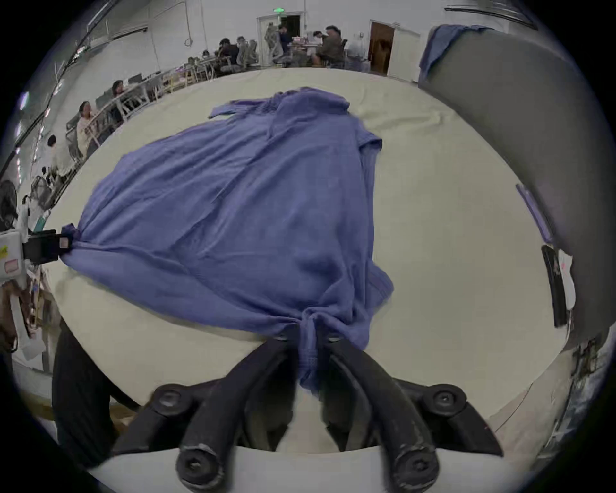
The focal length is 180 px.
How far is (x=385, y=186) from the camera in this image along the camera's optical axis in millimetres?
201

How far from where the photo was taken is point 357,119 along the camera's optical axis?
0.763 ft

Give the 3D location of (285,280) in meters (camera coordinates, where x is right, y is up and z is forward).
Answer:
(-0.014, -0.021, 0.112)

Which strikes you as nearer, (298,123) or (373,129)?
(298,123)

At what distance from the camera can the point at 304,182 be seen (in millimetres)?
147

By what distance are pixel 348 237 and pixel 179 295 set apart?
13.2cm

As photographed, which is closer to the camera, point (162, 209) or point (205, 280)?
point (205, 280)

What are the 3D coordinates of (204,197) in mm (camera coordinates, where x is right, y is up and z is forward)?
(-92, 44, 143)

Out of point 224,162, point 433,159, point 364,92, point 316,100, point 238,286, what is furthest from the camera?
point 364,92

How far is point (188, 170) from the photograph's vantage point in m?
0.16

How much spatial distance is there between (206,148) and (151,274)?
0.15 metres

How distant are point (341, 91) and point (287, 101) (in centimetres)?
37.1

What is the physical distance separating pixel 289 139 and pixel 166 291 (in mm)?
181

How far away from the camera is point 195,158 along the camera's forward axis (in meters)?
0.16

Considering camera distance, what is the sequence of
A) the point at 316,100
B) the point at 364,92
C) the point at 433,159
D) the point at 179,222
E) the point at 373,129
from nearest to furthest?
the point at 179,222
the point at 316,100
the point at 433,159
the point at 373,129
the point at 364,92

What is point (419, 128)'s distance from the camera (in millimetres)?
292

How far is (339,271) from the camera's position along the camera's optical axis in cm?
11.5

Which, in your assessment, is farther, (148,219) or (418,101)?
(418,101)

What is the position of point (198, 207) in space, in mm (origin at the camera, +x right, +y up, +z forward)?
(-95, 34, 138)

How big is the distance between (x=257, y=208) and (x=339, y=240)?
68mm

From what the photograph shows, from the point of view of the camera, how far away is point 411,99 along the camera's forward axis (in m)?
0.44

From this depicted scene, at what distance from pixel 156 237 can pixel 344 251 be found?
159 mm

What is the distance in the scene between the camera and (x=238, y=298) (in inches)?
4.30
